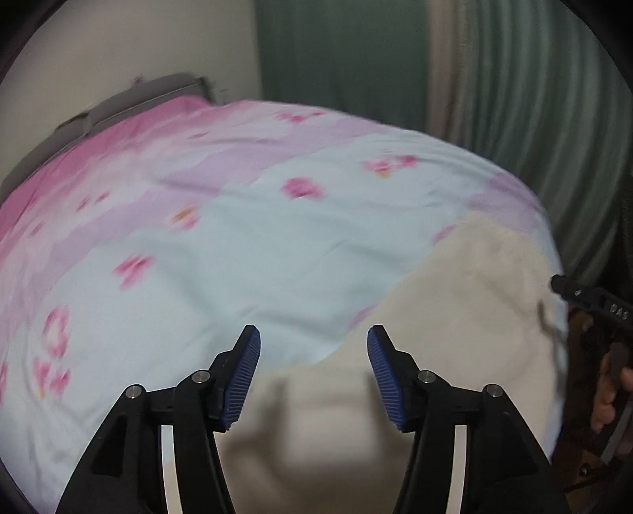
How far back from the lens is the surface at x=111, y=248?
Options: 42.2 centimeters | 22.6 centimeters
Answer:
22.6 centimeters
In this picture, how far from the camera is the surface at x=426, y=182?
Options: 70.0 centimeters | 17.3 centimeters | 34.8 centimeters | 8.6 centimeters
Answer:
34.8 centimeters
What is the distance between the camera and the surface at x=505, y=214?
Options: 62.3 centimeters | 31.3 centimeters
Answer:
31.3 centimeters
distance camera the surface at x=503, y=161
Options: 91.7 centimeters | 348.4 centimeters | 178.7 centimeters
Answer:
91.7 centimeters
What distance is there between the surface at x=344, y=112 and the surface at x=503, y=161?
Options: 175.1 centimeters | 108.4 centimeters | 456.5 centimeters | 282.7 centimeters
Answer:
108.4 centimeters
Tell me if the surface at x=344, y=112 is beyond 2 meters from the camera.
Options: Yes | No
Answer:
No
